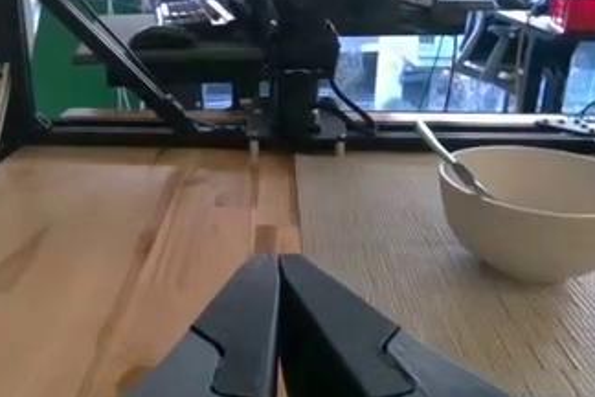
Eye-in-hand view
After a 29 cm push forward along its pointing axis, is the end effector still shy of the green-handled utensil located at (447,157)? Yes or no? yes
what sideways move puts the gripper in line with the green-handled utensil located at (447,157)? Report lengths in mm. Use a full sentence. The side offset from the fingertips to the green-handled utensil located at (447,157) works out to 180 mm to the right.
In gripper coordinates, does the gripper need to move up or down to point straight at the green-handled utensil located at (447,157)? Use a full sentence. In gripper coordinates, pointing straight at the green-handled utensil located at (447,157) requires the gripper to move down.
